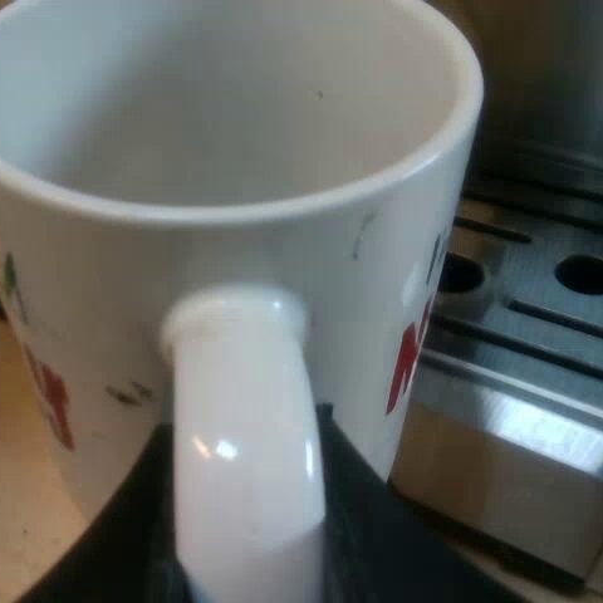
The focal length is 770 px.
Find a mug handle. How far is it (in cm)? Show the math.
Location: (249, 471)
Edge pixels: (173, 451), (317, 441)
Size in pixels = √((317 − 173)² + (451 − 441)²) = 144 px
True size ≈ 1.8 cm
Distance = focal length × true size ÷ size in pixels = 770 × 1.8 ÷ 144 = 9.6 cm
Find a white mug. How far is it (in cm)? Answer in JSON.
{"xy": [212, 185], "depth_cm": 18.7}
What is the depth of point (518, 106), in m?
0.27
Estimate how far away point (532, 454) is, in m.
0.20
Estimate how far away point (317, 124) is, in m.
0.18
